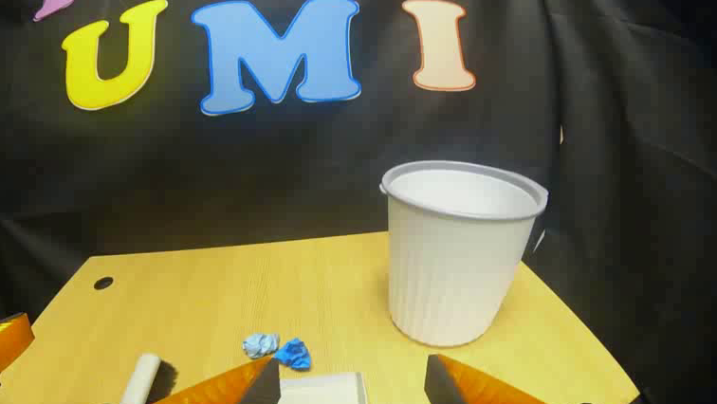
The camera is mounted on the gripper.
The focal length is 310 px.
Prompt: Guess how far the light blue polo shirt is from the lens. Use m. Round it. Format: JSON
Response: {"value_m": null}

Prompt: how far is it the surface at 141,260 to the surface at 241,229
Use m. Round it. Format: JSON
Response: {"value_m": 0.27}

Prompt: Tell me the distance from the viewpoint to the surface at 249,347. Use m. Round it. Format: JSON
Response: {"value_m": 0.35}

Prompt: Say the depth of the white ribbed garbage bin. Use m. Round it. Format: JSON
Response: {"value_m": 0.30}

